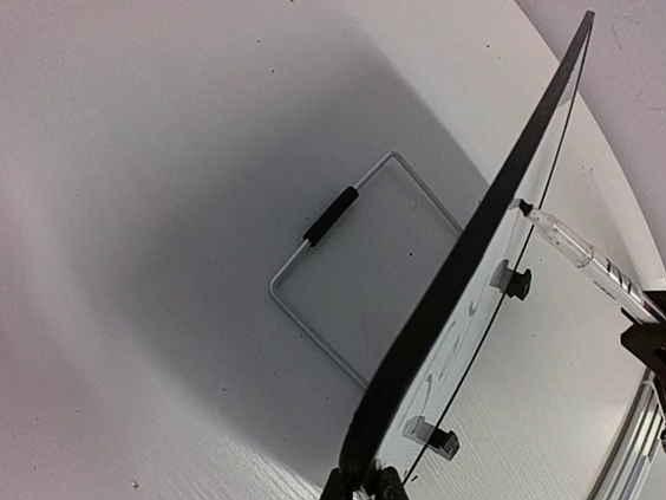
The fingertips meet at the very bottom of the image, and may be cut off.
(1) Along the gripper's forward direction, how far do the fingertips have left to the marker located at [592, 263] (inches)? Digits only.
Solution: 2.1
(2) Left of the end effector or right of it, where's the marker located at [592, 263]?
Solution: right
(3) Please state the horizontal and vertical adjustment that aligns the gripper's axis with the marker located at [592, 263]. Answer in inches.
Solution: right by 3.0 and up by 1.5
